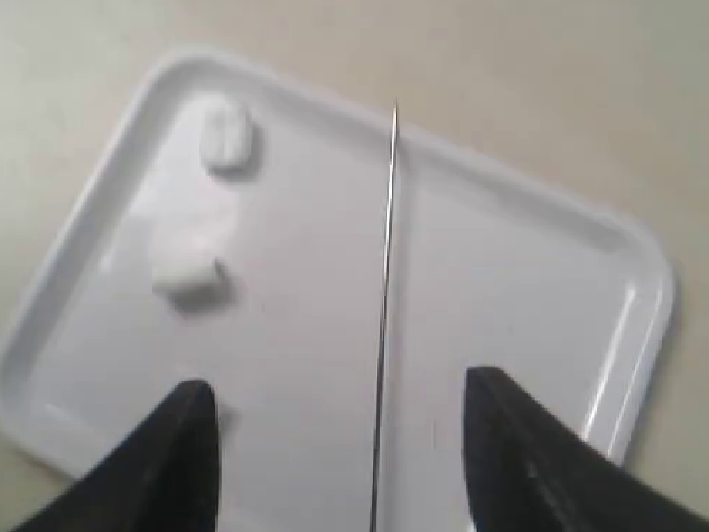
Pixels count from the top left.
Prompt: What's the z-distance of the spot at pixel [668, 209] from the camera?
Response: 32.4 cm, roughly.

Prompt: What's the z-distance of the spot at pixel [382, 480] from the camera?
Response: 30.0 cm, roughly.

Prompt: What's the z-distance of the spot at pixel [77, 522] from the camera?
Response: 7.6 cm, roughly.

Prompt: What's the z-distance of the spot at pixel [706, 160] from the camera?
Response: 32.8 cm, roughly.

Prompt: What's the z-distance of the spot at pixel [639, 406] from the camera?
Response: 30.1 cm, roughly.

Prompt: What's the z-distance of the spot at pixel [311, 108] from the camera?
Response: 34.1 cm, roughly.

